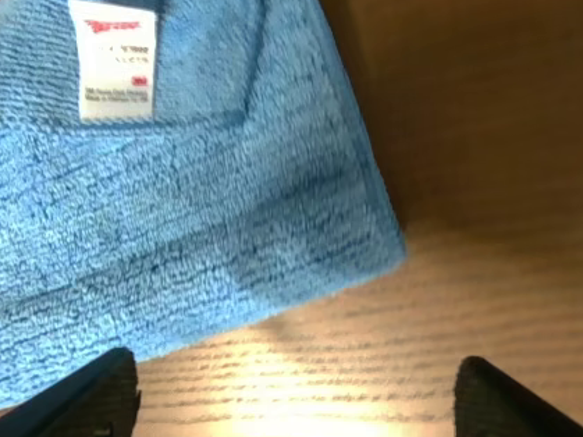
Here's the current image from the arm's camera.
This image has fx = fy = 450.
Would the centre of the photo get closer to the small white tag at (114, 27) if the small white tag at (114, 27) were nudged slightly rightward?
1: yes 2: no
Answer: 1
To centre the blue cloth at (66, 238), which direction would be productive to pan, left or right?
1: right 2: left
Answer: 2
